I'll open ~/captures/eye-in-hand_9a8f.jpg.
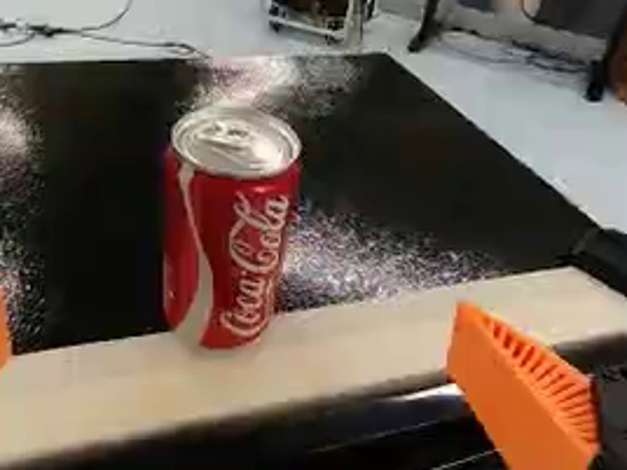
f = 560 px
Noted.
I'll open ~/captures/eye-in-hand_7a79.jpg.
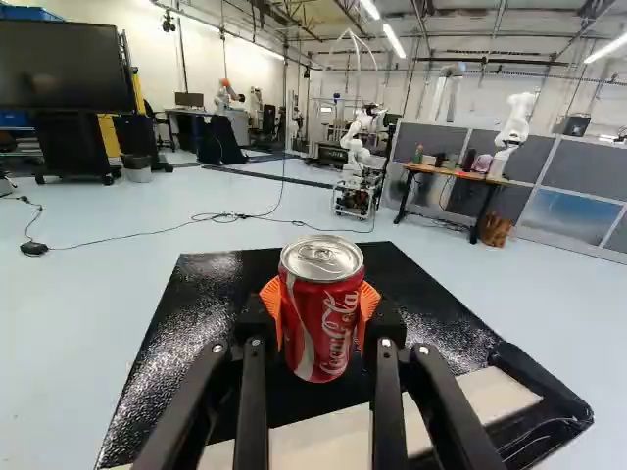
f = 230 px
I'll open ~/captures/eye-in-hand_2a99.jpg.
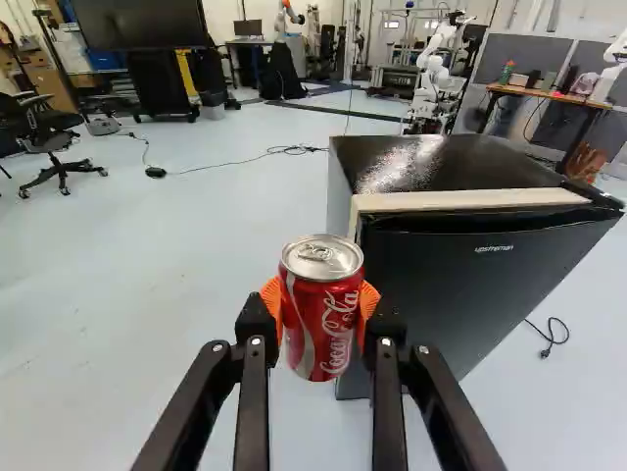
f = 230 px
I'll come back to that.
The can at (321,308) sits 149 mm from the camera.
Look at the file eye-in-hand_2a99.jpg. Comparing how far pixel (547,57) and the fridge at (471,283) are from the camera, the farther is pixel (547,57).
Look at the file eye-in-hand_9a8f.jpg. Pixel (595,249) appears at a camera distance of 380 mm.
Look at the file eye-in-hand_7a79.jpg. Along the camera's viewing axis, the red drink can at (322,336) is 159 mm out.
